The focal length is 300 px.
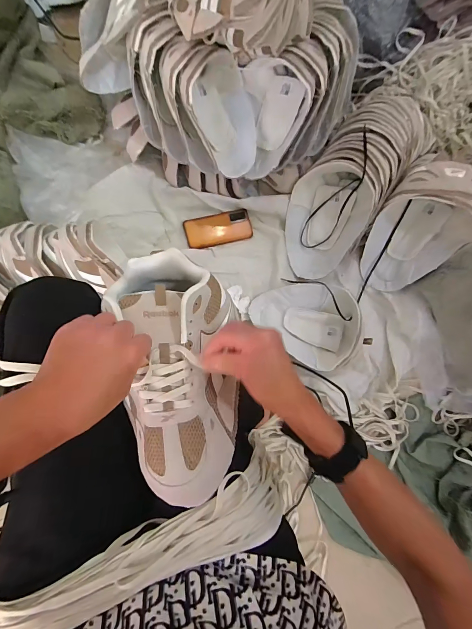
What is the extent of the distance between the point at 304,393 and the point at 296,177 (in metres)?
0.60

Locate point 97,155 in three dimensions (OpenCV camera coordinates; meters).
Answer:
(-0.344, -0.389, 0.747)

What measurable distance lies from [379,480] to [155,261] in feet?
1.05

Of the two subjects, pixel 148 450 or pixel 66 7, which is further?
pixel 66 7

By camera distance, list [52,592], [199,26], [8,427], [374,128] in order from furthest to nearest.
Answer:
[374,128]
[199,26]
[52,592]
[8,427]

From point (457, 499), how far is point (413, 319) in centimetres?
41.7

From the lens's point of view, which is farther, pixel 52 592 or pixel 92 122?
pixel 92 122

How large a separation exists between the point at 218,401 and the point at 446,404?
0.67 m

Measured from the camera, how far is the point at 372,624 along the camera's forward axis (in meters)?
0.64

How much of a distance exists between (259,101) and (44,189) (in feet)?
1.62

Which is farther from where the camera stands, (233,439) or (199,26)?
(199,26)

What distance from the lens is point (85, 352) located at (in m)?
0.22

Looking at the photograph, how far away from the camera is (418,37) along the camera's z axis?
0.76 m

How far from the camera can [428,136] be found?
28.22 inches

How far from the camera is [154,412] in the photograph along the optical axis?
29.7 centimetres

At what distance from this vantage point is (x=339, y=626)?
0.28m

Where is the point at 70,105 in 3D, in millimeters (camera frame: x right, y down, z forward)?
(-400, -499, 735)

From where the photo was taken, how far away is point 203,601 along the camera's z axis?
0.873 ft

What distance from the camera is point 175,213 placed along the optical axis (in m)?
0.73

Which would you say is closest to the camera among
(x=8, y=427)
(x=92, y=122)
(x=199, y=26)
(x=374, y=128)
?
(x=8, y=427)

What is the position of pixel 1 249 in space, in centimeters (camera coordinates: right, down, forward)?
(-41.9, -11.4, 52.5)

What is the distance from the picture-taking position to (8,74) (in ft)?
2.31

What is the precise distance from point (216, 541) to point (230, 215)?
26.63 inches
